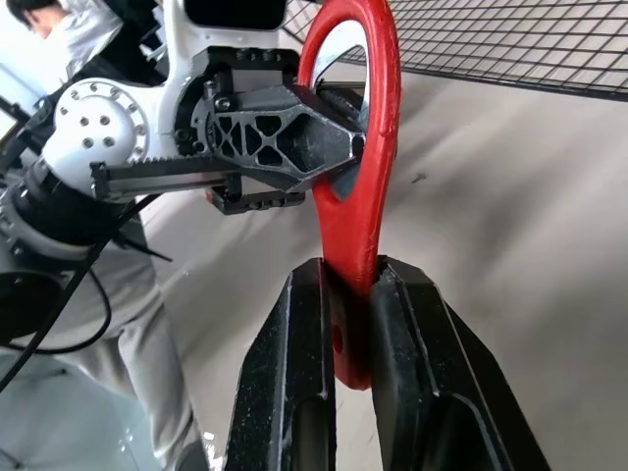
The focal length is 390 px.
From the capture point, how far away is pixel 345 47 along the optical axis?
0.087m

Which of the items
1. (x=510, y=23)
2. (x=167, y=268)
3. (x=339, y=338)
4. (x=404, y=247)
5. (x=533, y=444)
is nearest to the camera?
(x=533, y=444)

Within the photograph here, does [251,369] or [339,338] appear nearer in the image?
[251,369]

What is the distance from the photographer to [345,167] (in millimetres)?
84

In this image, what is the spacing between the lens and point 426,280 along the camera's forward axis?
76mm

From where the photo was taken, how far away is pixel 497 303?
0.470 feet

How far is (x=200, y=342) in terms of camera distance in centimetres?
23.3

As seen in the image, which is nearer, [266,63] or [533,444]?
[533,444]

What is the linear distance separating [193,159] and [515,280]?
0.127 metres

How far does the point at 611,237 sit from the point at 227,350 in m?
0.184

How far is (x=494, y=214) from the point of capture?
165 mm

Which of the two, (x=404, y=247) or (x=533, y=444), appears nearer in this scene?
(x=533, y=444)

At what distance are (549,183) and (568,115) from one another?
39 millimetres

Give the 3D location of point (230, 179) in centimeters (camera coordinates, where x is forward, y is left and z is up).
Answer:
(14.2, 2.9, 2.0)

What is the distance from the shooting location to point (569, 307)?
129mm

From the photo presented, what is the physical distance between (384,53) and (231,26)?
0.103 meters

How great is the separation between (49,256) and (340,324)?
234mm

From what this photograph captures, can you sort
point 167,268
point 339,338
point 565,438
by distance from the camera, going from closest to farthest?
point 339,338
point 565,438
point 167,268

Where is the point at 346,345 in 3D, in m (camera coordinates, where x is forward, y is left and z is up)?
(0.083, -0.008, -0.024)

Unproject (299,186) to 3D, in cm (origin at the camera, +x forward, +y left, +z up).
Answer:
(10.1, 0.3, 1.2)

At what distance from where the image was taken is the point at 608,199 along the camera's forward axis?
14.2cm

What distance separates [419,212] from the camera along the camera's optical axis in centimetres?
18.8
